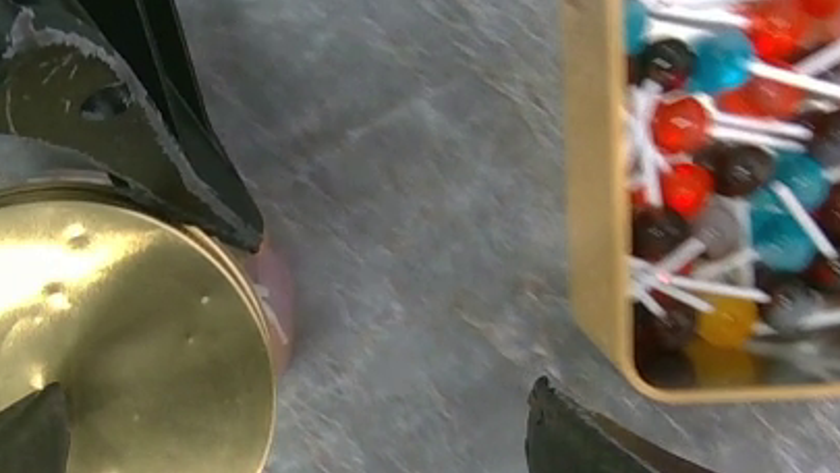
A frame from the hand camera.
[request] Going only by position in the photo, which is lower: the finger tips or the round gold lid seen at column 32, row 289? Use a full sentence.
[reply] The finger tips are lower in the photo.
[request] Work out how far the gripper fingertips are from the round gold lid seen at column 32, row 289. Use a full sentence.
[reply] From the end effector fingertips to the round gold lid seen at column 32, row 289 it is 53 mm.
